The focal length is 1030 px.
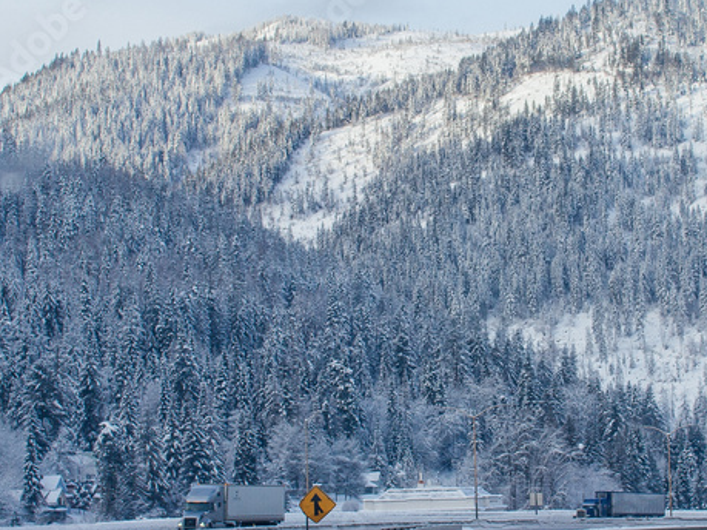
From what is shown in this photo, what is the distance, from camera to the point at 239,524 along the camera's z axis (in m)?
68.2

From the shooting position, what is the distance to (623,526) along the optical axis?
2765 inches

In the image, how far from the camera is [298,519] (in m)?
78.4

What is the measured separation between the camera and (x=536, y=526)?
74.5 metres
